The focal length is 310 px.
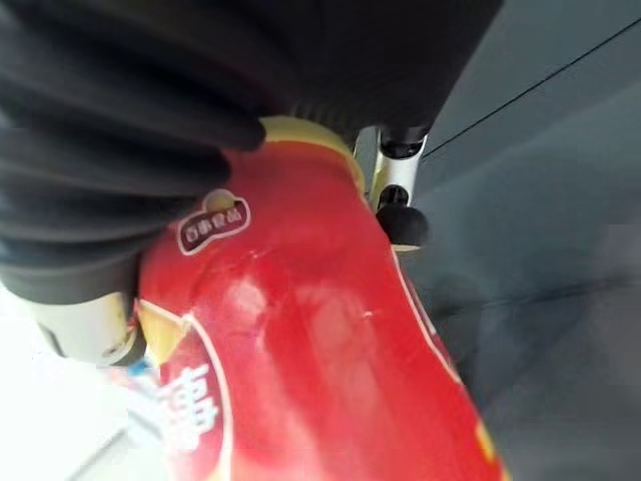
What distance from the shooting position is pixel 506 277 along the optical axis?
0.381 m

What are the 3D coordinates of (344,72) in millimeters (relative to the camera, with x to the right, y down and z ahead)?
(8, -36, 63)

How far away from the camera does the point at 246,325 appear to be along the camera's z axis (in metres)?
0.067

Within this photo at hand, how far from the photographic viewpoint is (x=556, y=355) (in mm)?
327

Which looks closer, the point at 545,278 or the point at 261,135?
the point at 261,135

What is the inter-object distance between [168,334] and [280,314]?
0.026 metres

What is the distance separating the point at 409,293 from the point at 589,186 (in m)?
0.324

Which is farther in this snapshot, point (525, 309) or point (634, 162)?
point (525, 309)

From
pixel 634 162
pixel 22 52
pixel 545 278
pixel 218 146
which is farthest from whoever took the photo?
pixel 545 278

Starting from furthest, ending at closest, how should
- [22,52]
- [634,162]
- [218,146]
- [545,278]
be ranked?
1. [545,278]
2. [634,162]
3. [218,146]
4. [22,52]

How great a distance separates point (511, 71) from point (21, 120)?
36.2cm

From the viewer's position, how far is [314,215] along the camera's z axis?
7.3 cm

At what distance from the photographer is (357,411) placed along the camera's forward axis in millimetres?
64

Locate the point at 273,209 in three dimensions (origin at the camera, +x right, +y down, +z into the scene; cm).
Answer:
(-0.7, -1.1, 7.2)

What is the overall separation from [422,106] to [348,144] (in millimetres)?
20

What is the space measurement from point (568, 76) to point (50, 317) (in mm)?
377

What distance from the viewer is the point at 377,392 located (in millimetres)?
67

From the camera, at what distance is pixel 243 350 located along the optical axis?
0.218ft

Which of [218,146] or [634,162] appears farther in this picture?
[634,162]

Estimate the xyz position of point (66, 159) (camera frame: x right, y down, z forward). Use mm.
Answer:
(-37, -15, 50)

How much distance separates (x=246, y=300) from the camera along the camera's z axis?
68mm

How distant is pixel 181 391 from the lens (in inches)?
2.57

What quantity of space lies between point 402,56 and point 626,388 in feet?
1.156
